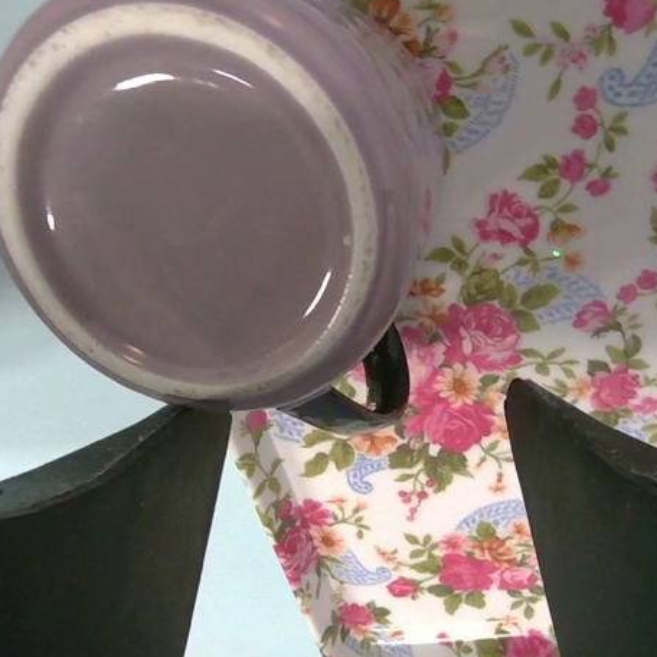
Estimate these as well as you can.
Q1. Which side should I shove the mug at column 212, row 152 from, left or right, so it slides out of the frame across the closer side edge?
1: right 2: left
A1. 1

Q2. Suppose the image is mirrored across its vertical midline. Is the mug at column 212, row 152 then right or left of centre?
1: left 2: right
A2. 2

